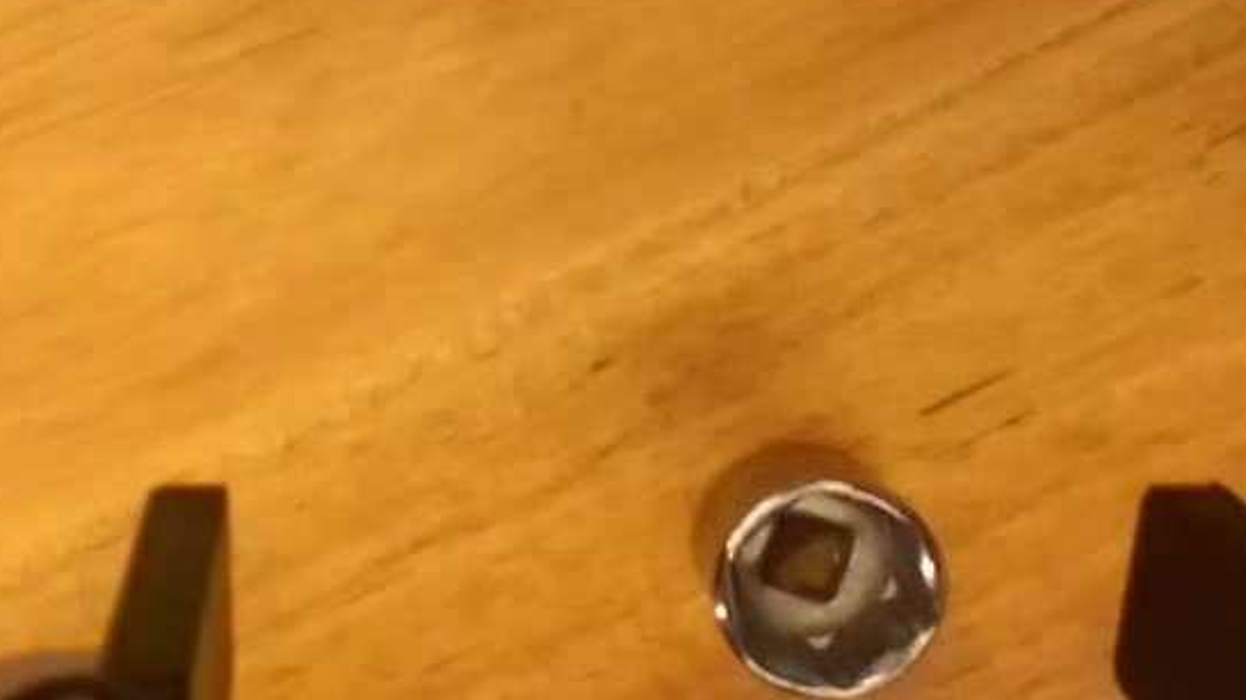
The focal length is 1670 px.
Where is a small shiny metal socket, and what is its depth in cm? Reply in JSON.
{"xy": [827, 578], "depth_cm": 22.0}
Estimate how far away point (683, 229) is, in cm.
22.4
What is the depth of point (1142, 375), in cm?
21.8
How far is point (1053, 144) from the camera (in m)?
0.217
